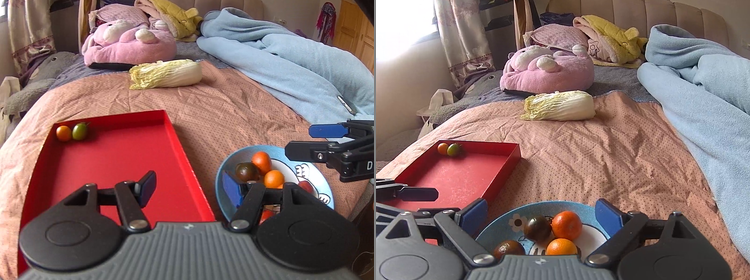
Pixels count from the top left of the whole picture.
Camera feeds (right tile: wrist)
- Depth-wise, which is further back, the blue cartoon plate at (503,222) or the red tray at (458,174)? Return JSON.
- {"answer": "red tray"}
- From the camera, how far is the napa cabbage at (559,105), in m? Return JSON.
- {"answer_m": 0.485}
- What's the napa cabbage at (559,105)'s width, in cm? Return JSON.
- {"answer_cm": 8.0}
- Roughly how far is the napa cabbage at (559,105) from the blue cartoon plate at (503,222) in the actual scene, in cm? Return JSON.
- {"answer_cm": 33.2}
